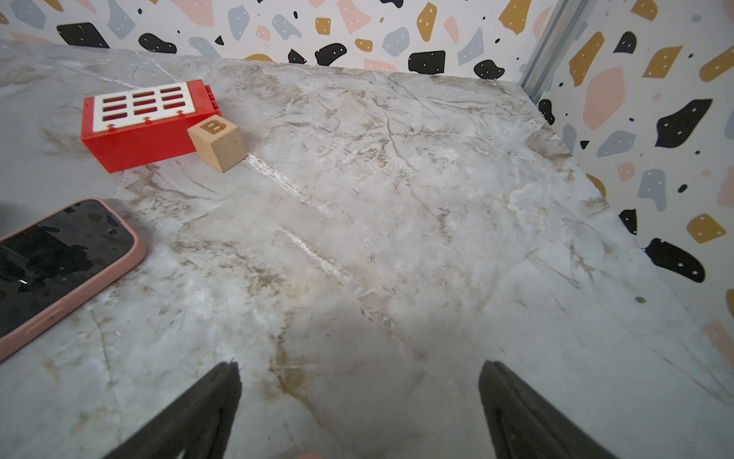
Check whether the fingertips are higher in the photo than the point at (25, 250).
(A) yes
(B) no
B
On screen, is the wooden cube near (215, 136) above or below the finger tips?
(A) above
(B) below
A
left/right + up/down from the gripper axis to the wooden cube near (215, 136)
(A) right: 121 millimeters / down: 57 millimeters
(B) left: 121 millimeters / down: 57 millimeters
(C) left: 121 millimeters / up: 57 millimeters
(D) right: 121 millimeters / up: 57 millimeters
C
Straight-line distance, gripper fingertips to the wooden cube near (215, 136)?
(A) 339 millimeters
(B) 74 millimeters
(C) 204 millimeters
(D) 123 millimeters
C
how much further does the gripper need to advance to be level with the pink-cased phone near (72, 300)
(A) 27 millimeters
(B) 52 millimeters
B
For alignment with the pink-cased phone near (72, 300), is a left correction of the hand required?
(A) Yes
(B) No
A
